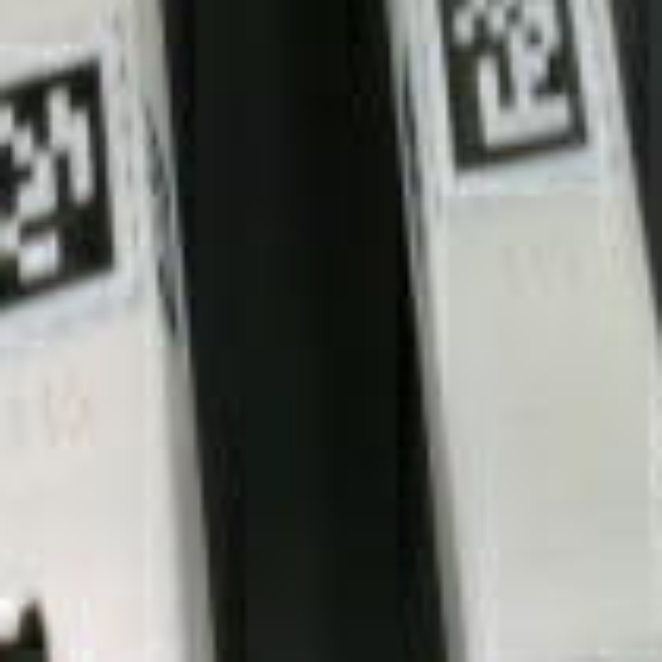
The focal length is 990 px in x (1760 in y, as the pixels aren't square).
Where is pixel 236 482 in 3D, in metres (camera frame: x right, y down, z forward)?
(-0.015, 0.014, 0.166)

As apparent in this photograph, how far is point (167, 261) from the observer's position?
0.510 ft

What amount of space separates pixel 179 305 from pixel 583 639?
7.2 centimetres

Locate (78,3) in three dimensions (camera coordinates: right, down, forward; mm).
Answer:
(-37, -27, 149)

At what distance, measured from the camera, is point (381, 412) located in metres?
0.167

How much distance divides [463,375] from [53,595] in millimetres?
56

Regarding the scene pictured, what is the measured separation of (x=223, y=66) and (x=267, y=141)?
1.2 cm

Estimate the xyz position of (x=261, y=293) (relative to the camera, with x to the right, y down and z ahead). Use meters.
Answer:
(-0.012, -0.004, 0.172)

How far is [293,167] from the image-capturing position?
0.577 ft

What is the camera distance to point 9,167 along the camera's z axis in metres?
0.145

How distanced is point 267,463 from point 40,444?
41mm

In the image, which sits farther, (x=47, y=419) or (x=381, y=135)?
(x=381, y=135)

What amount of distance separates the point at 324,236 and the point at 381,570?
3.4 centimetres

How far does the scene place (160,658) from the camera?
13.1 cm

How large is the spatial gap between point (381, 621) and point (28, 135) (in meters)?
0.068

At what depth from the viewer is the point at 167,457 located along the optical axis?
0.447ft

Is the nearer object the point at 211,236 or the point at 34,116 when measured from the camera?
the point at 34,116

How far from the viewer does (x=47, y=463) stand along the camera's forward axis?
0.448 ft

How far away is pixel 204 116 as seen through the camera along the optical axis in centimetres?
17.8

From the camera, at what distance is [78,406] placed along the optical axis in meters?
0.138
